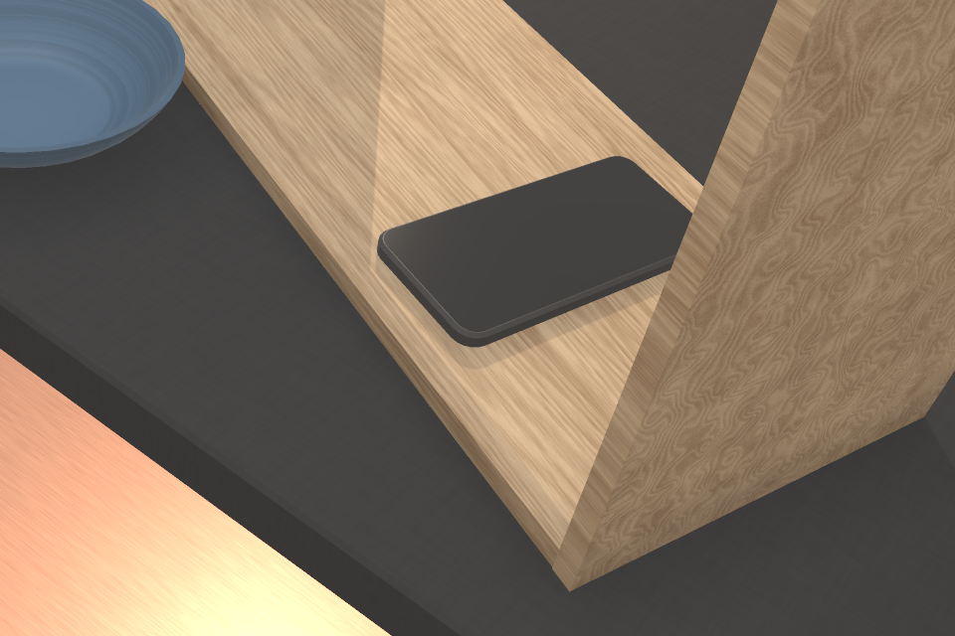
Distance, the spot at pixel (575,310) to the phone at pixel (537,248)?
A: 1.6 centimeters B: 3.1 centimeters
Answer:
B
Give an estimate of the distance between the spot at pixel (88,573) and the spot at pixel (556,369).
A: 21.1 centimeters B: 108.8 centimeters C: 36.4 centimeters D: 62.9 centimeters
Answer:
B
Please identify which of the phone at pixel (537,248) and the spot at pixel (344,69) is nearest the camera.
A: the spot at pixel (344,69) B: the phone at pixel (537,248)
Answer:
B
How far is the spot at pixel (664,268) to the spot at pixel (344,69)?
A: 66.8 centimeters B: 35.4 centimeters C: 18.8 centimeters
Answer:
C
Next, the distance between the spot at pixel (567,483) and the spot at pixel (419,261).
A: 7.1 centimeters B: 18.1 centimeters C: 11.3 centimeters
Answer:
C
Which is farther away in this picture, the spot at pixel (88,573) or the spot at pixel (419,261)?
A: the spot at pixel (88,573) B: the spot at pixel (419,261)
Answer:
A
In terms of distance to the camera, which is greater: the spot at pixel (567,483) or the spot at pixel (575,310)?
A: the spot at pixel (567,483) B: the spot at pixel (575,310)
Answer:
B
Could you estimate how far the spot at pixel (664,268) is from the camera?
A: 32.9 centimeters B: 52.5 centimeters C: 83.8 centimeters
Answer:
B
